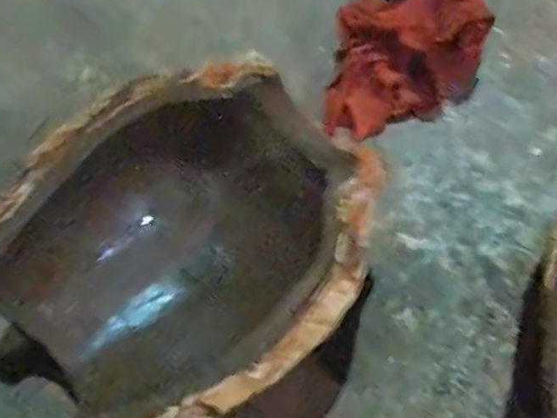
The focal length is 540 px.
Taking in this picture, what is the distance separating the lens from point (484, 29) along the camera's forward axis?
0.62 m

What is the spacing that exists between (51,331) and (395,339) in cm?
34.4

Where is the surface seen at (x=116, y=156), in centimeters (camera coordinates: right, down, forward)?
(-15.6, -5.1, 54.0)

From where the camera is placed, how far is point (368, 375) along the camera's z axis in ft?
1.82

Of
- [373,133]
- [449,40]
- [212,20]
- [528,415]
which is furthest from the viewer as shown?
[212,20]

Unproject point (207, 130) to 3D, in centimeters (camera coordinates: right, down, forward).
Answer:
(-7.1, -8.0, 55.4)

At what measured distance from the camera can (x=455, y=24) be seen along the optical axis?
576mm

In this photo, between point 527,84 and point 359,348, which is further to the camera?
point 527,84

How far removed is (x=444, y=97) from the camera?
2.104 ft

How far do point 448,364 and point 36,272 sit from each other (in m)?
0.41

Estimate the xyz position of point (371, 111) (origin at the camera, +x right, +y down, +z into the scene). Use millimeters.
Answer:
(115, -120, 654)

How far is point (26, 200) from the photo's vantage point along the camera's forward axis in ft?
1.69

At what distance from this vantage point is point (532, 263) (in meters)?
0.59

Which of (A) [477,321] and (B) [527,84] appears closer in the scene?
(A) [477,321]

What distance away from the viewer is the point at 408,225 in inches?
23.96

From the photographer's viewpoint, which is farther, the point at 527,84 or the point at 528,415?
the point at 527,84

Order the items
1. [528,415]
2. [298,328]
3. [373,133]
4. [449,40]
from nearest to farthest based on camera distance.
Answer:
[298,328] → [528,415] → [449,40] → [373,133]

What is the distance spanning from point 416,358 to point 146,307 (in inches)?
11.13

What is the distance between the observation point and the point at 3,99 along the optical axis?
0.87m

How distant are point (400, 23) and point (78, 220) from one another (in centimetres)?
39.9

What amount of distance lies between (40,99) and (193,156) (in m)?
0.51

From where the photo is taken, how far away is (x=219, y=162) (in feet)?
1.88

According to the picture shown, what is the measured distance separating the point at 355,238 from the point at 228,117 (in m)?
0.19
